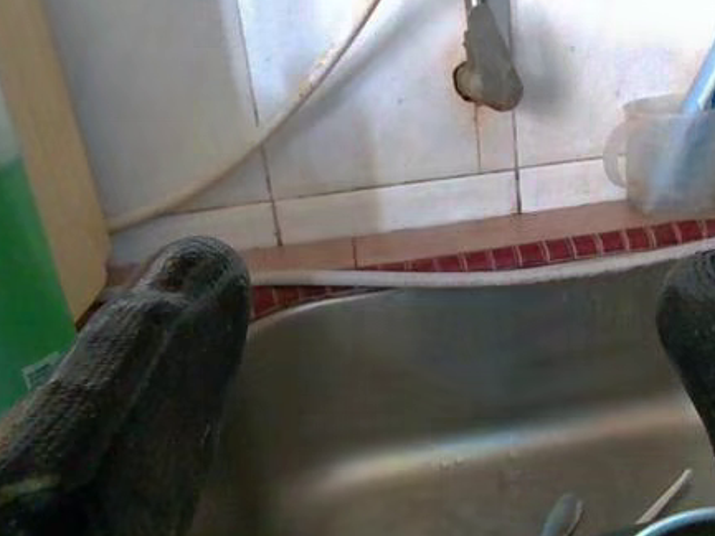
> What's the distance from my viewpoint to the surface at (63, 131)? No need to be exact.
0.41 m
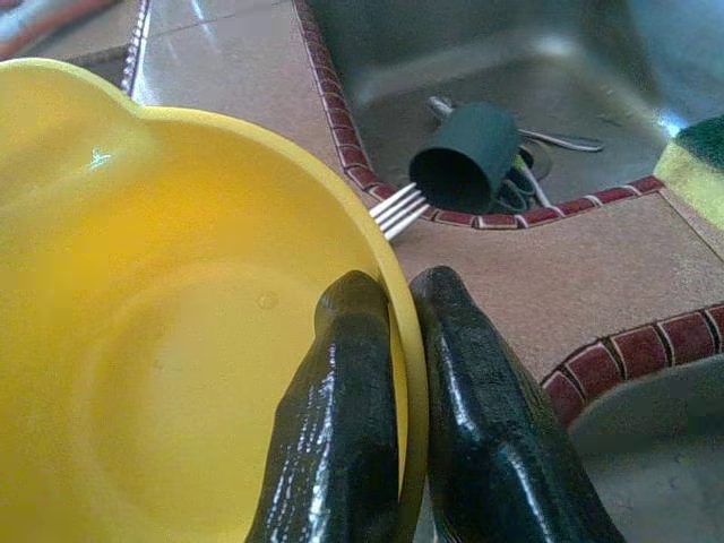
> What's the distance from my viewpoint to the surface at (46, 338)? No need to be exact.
0.13 m
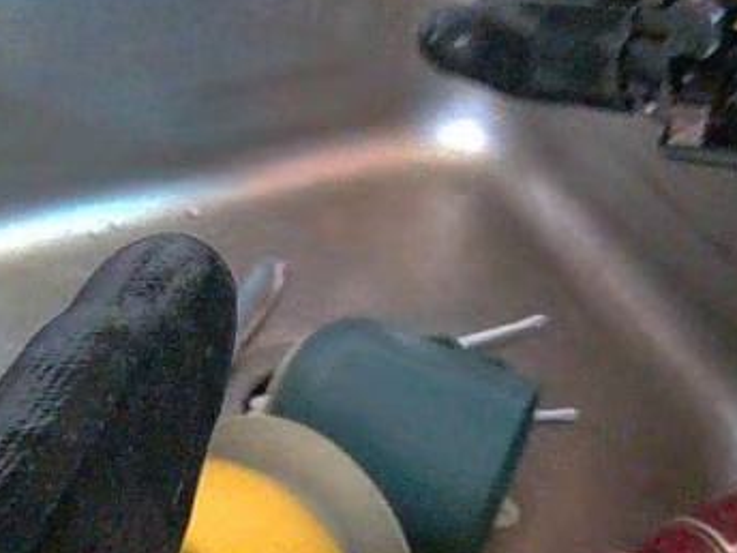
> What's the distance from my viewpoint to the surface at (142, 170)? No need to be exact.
0.44 m
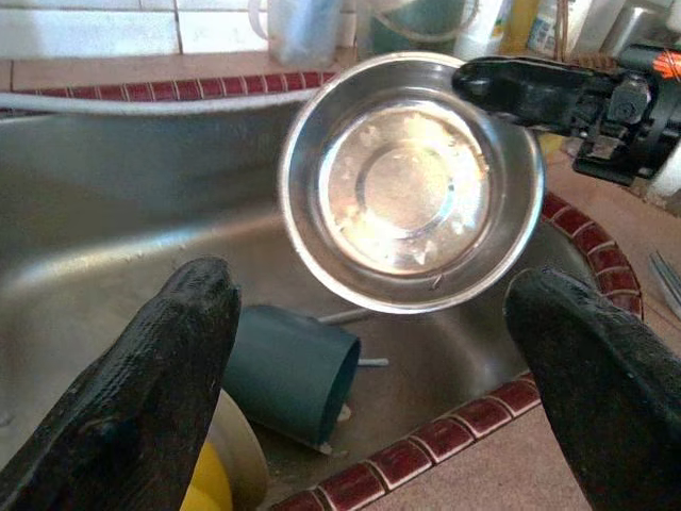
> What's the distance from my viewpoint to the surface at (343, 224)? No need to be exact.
0.27 m
